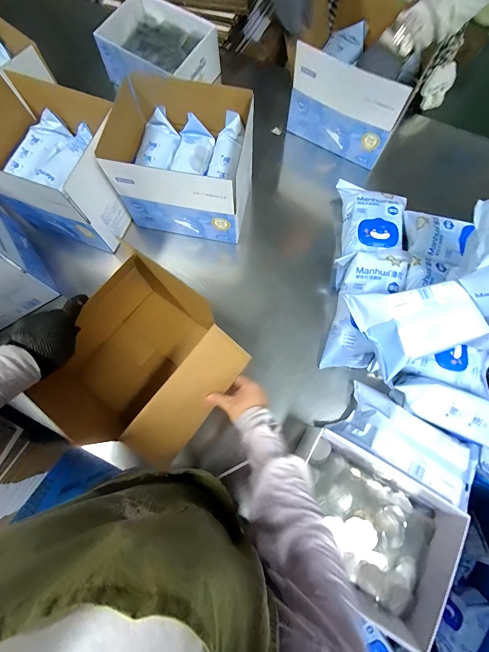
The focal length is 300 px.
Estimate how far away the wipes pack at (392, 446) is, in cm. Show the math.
Endpoints: (330, 424), (466, 507)
Physical size ≈ 28.4 cm
Apparent size = √((466 - 330)² + (507 - 424)²) = 159 px
Distance from the camera = focal length × physical size / apparent size = 300 × 28.4 / 159 = 53.6 cm
